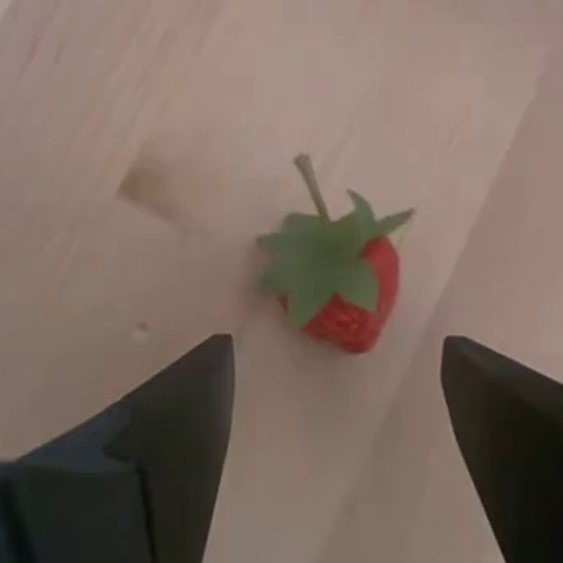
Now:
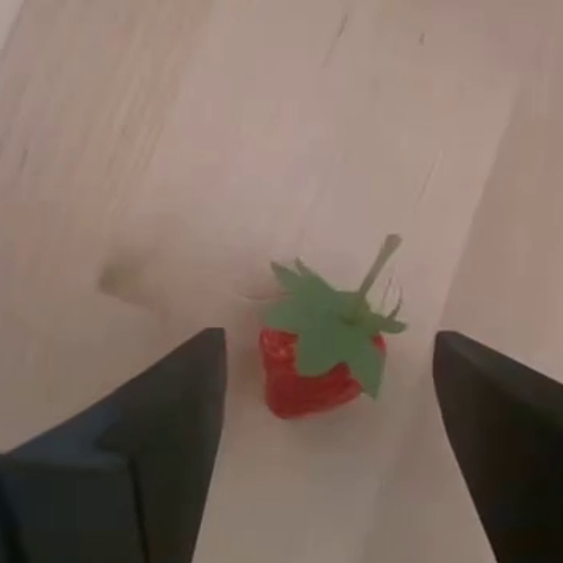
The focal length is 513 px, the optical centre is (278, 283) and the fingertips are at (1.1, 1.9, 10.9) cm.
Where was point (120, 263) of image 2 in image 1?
[147, 168]
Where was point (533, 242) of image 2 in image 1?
[546, 217]
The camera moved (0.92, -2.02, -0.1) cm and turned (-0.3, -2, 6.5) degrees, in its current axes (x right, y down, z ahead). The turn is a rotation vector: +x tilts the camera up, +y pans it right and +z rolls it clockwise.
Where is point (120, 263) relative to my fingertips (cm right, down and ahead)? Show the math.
Match in image 1: (147, 168)
Lens distortion: small
Without the rotation = (147, 168) rotated by (0.3, 2, -6.5) degrees = (154, 181)
Parallax in y = 181 - 263 = -82 px
Pixels from centre = 181 - 283 = -102 px
Depth = (focal length * move down - pixels from centre * move ahead) / parallax = (513 * (-2.02) - (-102) * (-0.1)) / (-82) = (-1036.26 - 10.2) / (-82) = -1046.46 / (-82) = 12.8 cm
Right of the camera = (x - centre x) * depth / focal length = (120 - 278) * 12.8 / 513 = -3.9 cm
Down from the camera = (y - centre y) * depth / focal length = (263 - 283) * 12.8 / 513 = -0.5 cm
Offset = (right, down, depth) - fingertips = (-3.9, -0.5, 12.8) - (1.1, 1.9, 10.9) = (-5.0, -2.4, 1.9) cm
Between the fingers? no
